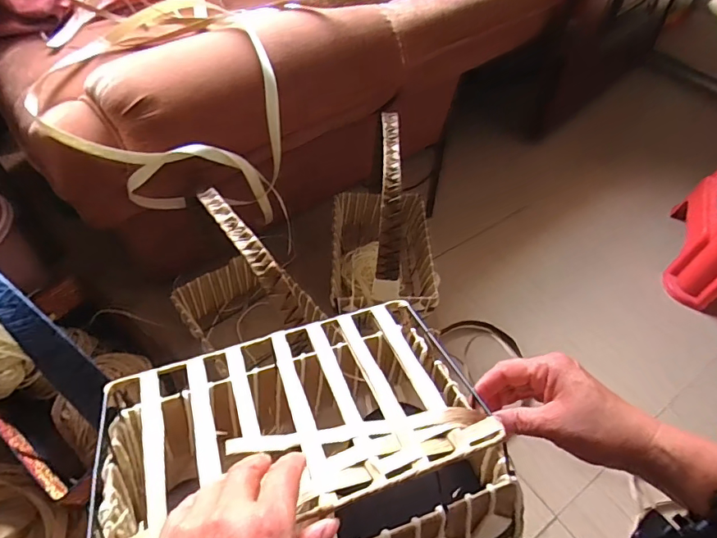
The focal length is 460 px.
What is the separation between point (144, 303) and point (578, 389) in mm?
1037

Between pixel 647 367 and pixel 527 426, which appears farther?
pixel 647 367

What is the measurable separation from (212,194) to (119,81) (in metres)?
0.246

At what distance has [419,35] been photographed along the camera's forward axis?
1.078m

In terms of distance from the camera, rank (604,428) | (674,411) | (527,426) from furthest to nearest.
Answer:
(674,411) > (527,426) > (604,428)

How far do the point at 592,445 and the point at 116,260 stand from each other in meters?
1.059

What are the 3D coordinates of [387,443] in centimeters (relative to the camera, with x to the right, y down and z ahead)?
(2.2, 13.0, 34.6)

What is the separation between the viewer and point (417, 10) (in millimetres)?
1082

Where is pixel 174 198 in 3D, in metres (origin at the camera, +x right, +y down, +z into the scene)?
(-0.343, -0.131, 0.860)

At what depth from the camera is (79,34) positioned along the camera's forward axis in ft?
3.145

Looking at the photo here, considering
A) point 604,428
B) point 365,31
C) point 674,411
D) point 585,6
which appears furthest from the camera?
point 585,6

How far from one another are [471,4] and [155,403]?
3.950 ft

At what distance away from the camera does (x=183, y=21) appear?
0.995 metres

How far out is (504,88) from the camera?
169.0 centimetres

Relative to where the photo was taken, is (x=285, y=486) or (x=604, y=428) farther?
(x=604, y=428)

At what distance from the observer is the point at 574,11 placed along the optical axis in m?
1.349

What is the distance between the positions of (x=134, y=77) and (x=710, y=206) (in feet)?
4.499

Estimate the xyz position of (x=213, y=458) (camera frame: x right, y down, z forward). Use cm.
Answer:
(-10.8, 14.1, 34.4)

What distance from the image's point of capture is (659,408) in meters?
1.106

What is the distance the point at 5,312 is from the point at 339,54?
74.9 cm

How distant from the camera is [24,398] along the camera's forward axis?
2.998 ft

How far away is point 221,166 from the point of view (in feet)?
2.734

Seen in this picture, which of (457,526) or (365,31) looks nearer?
(457,526)
